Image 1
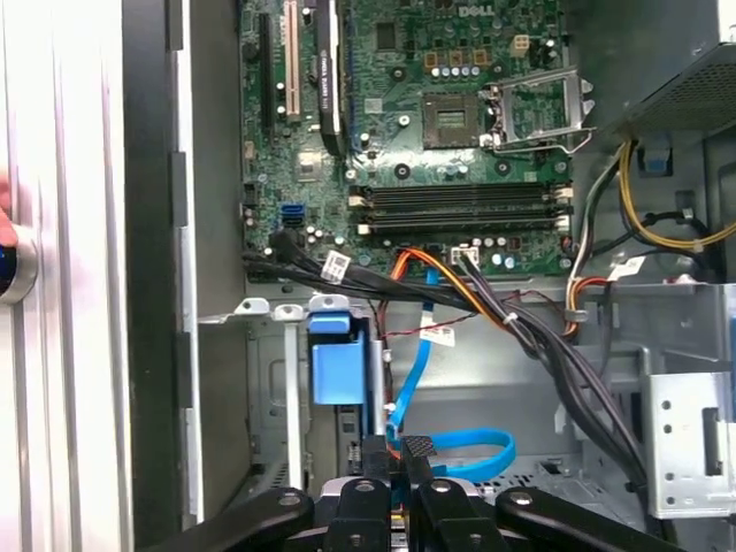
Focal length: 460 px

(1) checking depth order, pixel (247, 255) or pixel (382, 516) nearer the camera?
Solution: pixel (382, 516)
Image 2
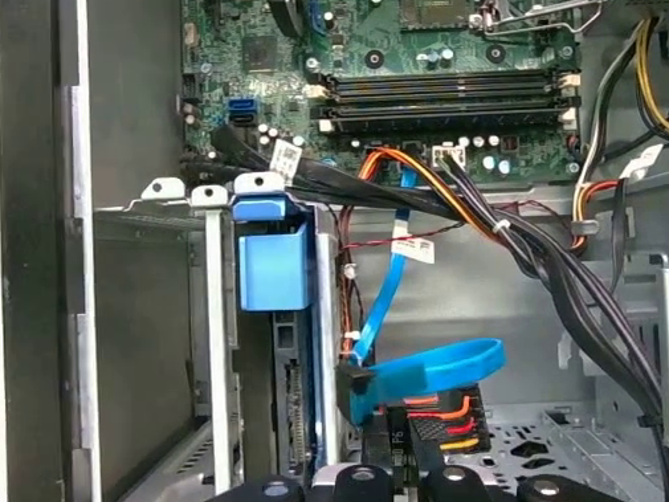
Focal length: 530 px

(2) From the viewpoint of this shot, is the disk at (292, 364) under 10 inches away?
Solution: yes
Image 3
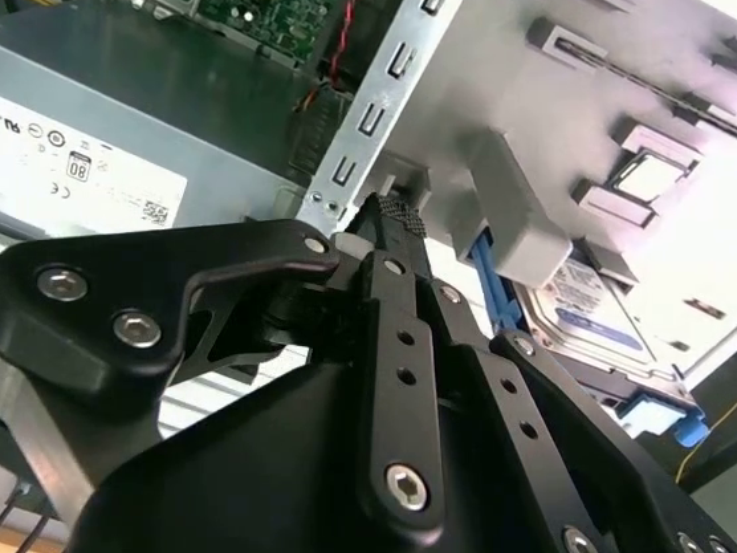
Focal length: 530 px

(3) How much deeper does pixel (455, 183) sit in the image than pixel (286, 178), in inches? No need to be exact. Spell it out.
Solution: six inches
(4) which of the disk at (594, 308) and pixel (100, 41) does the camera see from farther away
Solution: the disk at (594, 308)
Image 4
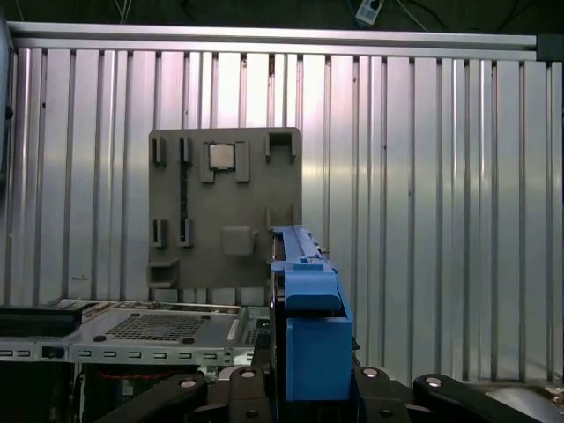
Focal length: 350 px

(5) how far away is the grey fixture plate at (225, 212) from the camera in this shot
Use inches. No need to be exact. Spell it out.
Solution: nineteen inches
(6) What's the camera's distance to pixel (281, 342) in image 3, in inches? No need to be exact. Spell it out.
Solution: four inches
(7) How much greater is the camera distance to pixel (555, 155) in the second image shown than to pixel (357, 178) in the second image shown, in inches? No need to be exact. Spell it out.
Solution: two inches
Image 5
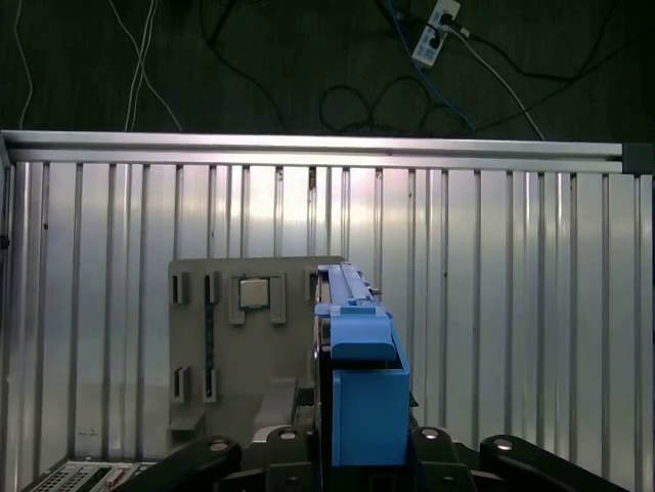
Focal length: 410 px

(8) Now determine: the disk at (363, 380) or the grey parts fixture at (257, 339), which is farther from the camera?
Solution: the grey parts fixture
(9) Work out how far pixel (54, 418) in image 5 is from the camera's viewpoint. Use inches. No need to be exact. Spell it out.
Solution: nineteen inches
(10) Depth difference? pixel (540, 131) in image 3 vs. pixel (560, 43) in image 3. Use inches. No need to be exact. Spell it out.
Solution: two inches
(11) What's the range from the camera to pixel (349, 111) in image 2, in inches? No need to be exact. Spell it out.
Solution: twelve inches
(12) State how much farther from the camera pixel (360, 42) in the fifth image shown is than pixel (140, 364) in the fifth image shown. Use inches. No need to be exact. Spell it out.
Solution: thirty-four inches
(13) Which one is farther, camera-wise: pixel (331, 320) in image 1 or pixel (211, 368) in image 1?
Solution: pixel (211, 368) in image 1
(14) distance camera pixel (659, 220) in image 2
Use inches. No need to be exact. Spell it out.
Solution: nine inches
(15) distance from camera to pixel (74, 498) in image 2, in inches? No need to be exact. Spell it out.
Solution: seven inches
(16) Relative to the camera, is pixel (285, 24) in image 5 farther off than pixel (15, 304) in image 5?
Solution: yes
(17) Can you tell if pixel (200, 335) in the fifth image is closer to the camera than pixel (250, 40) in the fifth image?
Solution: yes
